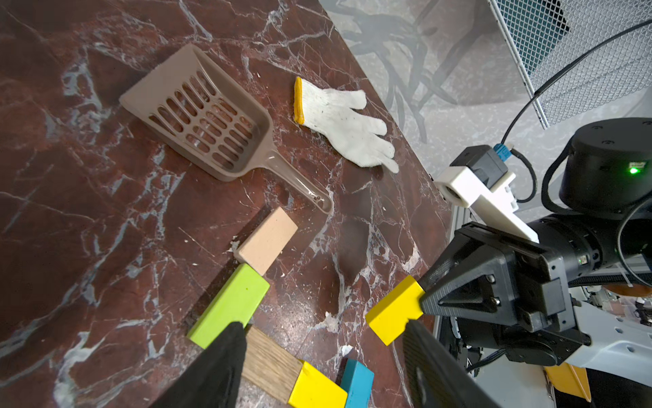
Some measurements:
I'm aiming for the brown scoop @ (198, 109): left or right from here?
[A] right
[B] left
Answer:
[B] left
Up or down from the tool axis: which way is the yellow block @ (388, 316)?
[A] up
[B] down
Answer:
[B] down
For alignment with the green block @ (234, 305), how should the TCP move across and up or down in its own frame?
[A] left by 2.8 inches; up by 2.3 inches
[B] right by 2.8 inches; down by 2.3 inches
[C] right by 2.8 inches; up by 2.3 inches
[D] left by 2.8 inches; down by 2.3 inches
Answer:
[D] left by 2.8 inches; down by 2.3 inches
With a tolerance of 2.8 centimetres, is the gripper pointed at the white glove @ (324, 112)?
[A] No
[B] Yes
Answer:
[A] No
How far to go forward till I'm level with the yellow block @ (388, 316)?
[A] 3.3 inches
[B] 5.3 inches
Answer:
[A] 3.3 inches
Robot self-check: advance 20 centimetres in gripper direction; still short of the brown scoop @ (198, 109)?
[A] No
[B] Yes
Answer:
[A] No
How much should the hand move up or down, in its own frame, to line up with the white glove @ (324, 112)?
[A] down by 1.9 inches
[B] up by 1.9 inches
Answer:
[B] up by 1.9 inches
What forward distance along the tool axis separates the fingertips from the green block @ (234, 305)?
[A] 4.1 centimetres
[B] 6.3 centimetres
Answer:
[B] 6.3 centimetres
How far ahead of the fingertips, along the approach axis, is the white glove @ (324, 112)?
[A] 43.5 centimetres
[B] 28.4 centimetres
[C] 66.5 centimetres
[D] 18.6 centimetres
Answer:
[B] 28.4 centimetres
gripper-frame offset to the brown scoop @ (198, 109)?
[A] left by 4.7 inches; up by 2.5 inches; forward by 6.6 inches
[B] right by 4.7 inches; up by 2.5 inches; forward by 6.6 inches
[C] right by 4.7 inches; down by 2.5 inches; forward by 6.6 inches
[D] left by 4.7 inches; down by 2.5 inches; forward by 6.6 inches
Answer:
[A] left by 4.7 inches; up by 2.5 inches; forward by 6.6 inches
